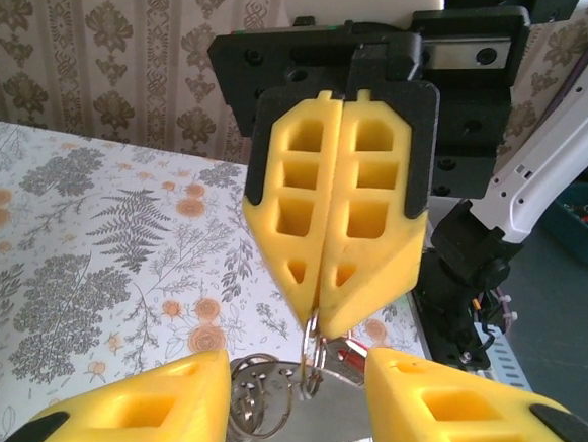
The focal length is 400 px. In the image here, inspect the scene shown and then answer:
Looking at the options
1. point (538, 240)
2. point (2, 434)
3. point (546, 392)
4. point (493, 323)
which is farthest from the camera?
point (538, 240)

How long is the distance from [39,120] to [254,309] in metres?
0.539

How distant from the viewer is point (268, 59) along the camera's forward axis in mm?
130

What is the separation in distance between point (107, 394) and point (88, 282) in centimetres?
41.6

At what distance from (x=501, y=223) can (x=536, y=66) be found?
1.291ft

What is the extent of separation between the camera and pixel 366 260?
99mm

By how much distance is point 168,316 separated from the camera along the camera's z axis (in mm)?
427

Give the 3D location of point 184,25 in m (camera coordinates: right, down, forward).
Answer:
(-0.165, -0.295, 0.592)

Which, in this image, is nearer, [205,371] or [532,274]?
[205,371]

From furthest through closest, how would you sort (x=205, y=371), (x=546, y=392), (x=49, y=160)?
1. (x=49, y=160)
2. (x=546, y=392)
3. (x=205, y=371)

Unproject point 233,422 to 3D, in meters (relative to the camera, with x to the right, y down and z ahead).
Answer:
(-0.018, 0.058, 0.113)

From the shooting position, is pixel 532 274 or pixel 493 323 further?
pixel 532 274

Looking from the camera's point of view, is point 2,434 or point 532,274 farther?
point 532,274

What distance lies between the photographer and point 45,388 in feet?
1.128

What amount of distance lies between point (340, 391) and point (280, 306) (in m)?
0.372

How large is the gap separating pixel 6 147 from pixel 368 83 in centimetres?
64.2

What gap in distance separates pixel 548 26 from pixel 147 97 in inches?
25.66

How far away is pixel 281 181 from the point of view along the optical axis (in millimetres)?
111

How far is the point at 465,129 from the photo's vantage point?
0.457ft

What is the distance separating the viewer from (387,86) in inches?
4.35

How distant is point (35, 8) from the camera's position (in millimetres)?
570

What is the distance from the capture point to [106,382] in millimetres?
360

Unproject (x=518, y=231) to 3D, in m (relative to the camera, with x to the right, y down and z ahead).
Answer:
(0.238, 0.011, 0.416)
